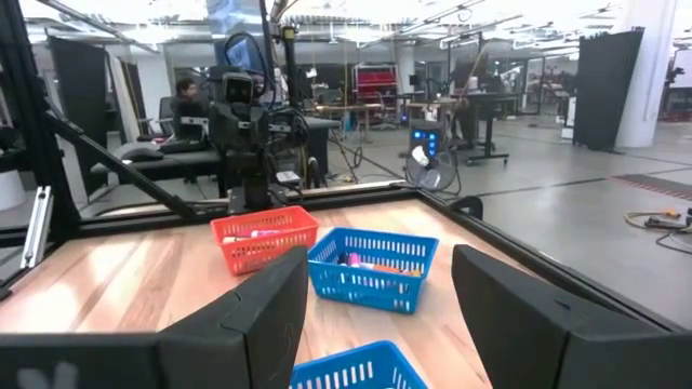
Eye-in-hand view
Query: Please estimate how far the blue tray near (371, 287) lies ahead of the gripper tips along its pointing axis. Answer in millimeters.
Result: about 246 mm
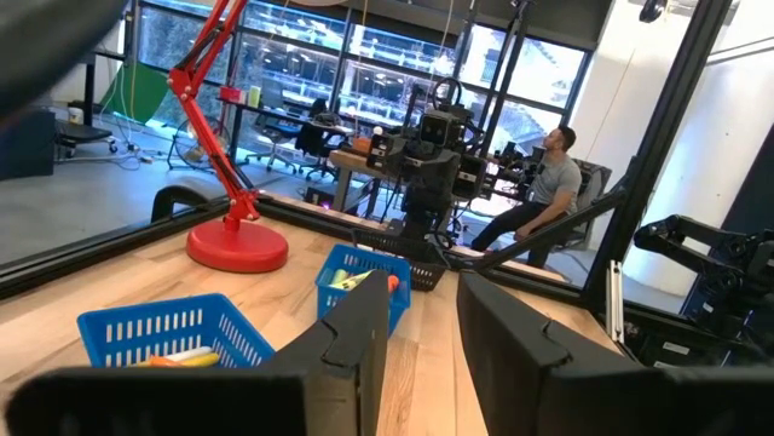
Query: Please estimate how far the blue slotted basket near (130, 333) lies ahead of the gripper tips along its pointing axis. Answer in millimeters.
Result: about 170 mm
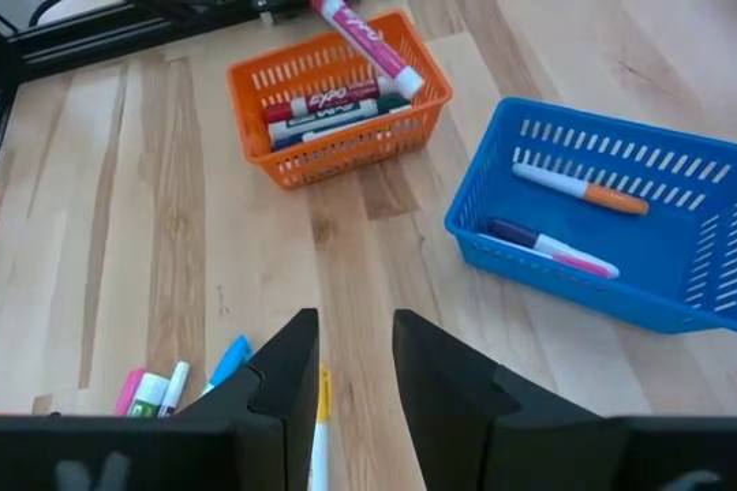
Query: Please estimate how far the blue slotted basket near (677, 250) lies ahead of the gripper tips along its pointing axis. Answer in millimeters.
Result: about 165 mm
